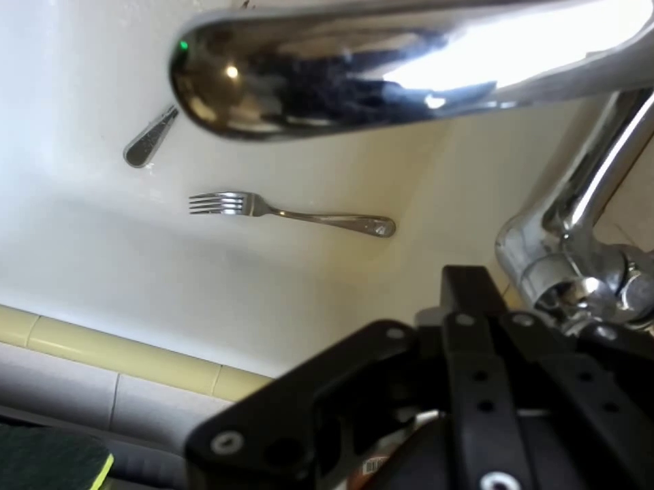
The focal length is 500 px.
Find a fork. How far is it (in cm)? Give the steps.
Pixel: (238, 205)
Edge pixels: (188, 199), (395, 224)
Size in pixels = sqrt((395 - 188)^2 + (224 - 199)^2) = 209 px
Physical size ≈ 21.8 cm
Distance from the camera = focal length * physical size / size in pixels = 500 * 21.8 / 209 = 52.2 cm
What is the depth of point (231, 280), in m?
0.506
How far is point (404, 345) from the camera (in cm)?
11.6
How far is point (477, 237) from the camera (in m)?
0.542
